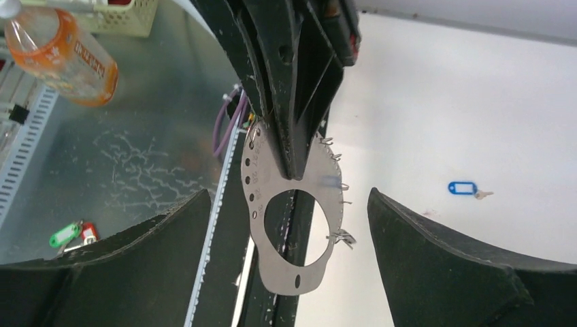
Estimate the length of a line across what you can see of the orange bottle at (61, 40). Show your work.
Actual span ≈ 10.0 cm
Endpoints: (37, 77), (75, 20)
Apparent span = sqrt((75 - 37)^2 + (77 - 20)^2) = 69 px
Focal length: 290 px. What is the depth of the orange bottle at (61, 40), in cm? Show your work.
Depth = focal length * actual span / apparent span = 290 * 10.0 / 69 = 42.0 cm
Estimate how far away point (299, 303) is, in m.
0.453
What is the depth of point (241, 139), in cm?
51.6
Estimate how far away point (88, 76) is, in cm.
46.1
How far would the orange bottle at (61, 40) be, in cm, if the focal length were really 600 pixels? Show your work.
Depth = focal length * actual span / apparent span = 600 * 10.0 / 69 = 87.0 cm
